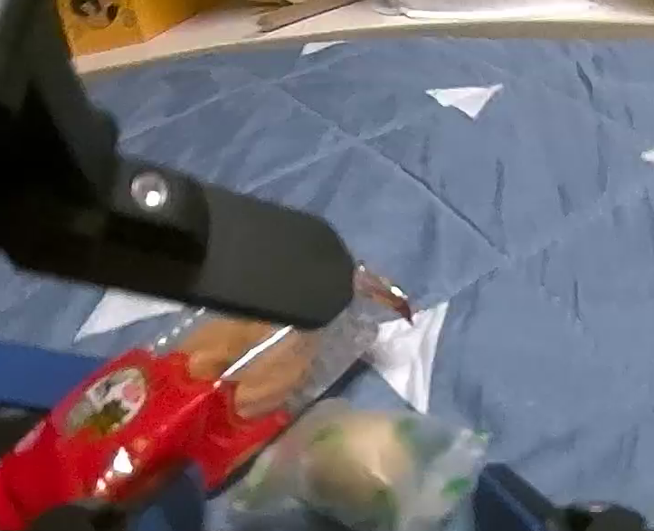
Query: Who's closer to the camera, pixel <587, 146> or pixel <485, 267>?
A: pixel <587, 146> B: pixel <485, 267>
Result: B
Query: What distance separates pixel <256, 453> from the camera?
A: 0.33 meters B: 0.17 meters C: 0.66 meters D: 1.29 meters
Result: B
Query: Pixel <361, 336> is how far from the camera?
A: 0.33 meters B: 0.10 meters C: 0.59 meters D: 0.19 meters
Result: D
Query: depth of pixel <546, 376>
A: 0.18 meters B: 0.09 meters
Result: A
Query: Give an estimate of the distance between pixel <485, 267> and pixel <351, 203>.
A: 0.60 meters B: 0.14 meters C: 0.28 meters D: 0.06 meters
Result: D
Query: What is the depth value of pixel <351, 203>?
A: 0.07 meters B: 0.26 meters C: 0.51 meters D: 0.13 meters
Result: B
